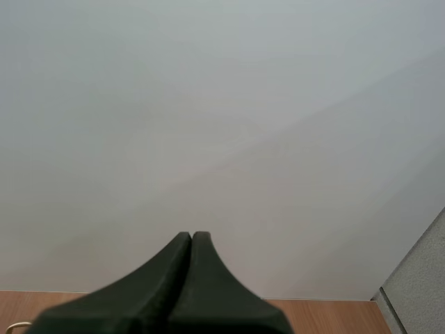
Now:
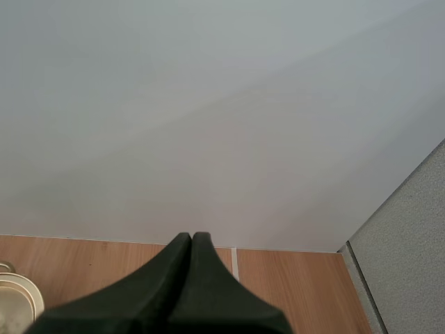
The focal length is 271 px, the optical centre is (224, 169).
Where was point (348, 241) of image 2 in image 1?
[381, 288]
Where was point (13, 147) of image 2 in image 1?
[49, 207]
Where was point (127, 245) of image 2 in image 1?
hidden
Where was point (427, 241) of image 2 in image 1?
out of view
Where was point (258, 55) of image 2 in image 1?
[271, 114]
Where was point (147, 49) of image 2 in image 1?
[171, 116]
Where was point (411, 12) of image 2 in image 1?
[412, 68]
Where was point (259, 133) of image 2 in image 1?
[277, 184]
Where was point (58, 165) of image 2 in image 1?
[88, 222]
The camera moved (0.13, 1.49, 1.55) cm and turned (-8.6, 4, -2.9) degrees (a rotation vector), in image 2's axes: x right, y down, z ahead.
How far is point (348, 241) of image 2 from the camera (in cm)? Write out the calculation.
Same point in image 1: (381, 288)
Lens distortion: small
Without the rotation = (381, 288) rotated by (8.6, -4, 2.9) degrees = (345, 245)
Disparity in y = 245 - 241 = 4 px, too small to triangulate
Depth ~ 62.7 cm
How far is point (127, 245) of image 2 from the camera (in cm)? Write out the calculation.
Same point in image 1: hidden, so can't triangulate
Depth ~ 56.6 cm
